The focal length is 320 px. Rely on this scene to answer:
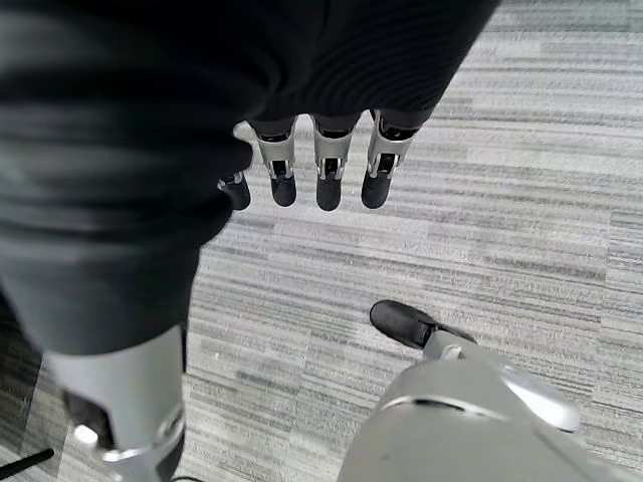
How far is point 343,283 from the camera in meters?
0.629

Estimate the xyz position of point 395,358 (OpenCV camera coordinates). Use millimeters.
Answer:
(167, 192, 590)

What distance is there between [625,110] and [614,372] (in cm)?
43.8

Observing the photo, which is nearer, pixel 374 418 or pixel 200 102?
pixel 200 102

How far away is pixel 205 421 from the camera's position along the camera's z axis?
696 mm

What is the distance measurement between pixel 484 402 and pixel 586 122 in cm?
62.3

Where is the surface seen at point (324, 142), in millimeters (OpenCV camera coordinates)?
(9, -58, 162)

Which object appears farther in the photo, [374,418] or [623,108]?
[623,108]

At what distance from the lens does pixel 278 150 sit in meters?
0.152

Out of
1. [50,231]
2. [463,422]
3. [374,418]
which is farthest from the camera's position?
[374,418]

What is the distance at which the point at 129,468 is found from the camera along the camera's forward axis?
7.2 centimetres

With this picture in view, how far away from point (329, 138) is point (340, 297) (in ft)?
1.624

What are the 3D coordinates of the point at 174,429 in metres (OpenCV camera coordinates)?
(-0.032, 0.042, 0.077)

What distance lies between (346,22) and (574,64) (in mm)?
747

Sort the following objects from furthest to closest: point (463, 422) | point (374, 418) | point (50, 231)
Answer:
point (374, 418) → point (463, 422) → point (50, 231)

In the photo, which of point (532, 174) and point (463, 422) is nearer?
point (463, 422)

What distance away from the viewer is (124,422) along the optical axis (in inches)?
2.51

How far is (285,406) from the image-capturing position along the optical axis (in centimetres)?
64.7

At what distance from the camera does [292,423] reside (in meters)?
0.640

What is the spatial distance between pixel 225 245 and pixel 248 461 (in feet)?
1.505

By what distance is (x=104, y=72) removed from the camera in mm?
43

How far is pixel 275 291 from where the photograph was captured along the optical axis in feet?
2.199

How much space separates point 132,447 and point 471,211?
62.1 cm
